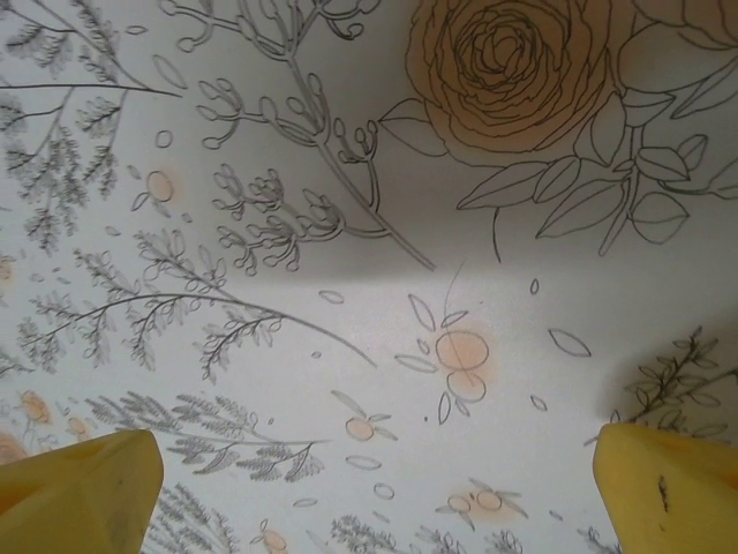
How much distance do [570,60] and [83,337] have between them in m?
0.18

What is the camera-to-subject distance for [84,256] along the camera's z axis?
150 mm

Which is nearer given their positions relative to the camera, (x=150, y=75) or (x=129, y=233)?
(x=150, y=75)

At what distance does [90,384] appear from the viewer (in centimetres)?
17.7

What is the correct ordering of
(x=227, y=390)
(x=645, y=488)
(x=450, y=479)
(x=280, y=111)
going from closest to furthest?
(x=645, y=488) → (x=280, y=111) → (x=450, y=479) → (x=227, y=390)

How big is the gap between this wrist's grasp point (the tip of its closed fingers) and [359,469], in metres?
0.05

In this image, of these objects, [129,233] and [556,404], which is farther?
[129,233]

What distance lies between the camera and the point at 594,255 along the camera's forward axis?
90mm

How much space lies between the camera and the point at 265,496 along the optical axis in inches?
6.28

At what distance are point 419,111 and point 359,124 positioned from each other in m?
0.01

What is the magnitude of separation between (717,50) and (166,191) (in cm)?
12.7

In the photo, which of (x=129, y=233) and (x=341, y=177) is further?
(x=129, y=233)

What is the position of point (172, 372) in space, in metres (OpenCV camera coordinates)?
(-0.069, 0.033, 0.154)

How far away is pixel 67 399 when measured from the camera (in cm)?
18.8

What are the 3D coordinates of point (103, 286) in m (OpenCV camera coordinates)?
(-0.092, 0.003, 0.152)

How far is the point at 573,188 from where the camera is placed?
8.7 centimetres

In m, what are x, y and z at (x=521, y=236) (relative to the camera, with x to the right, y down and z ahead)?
(0.031, -0.008, 0.094)

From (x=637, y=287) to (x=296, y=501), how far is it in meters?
0.13

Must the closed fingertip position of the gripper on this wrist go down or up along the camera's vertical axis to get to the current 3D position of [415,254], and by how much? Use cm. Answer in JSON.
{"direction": "up", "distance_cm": 4.1}

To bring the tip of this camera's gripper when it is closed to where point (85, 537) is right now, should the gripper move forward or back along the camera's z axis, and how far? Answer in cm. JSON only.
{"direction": "back", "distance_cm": 2.2}

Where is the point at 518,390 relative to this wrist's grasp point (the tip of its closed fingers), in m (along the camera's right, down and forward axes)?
(0.034, -0.008, 0.014)

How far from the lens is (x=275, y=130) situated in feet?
0.35

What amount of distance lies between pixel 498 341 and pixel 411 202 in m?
0.04

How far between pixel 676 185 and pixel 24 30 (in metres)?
0.17

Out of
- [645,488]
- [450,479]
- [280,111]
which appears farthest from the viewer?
[450,479]

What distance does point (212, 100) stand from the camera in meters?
0.11

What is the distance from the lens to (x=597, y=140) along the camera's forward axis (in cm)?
8.3
